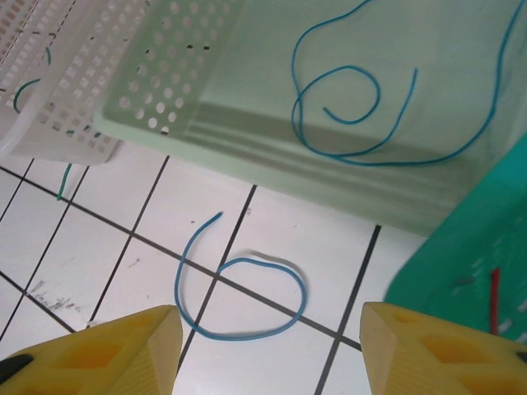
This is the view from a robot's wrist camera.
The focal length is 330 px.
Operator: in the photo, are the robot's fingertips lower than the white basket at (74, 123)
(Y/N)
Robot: Y.
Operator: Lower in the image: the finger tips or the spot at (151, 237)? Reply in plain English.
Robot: In the image, the finger tips appear lower than the spot at (151, 237).
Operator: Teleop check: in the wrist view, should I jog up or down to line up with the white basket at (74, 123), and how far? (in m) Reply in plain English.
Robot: Jog 0.008 m up.
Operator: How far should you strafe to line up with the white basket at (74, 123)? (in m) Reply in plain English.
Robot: Around 0.164 m to the left.
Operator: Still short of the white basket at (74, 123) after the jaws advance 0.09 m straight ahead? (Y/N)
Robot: Y
